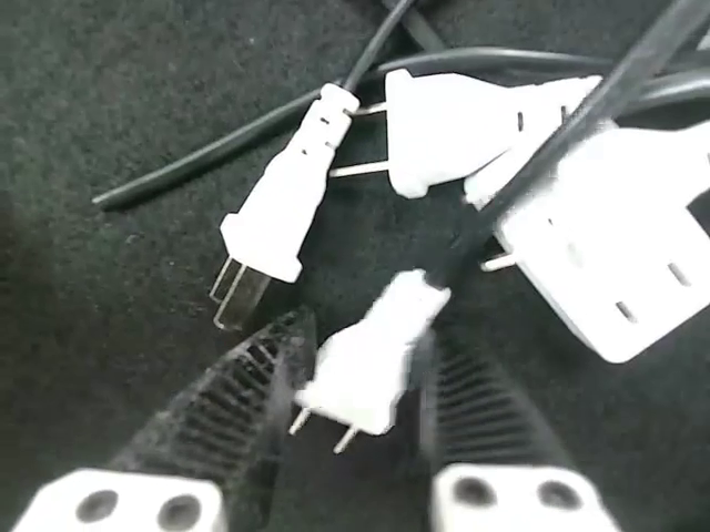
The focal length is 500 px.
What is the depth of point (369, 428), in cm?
10.8
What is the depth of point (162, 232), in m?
0.113
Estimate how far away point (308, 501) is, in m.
0.130
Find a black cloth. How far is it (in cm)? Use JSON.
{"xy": [112, 90], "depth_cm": 10.6}
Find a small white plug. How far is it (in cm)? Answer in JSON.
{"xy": [361, 378], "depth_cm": 10.7}
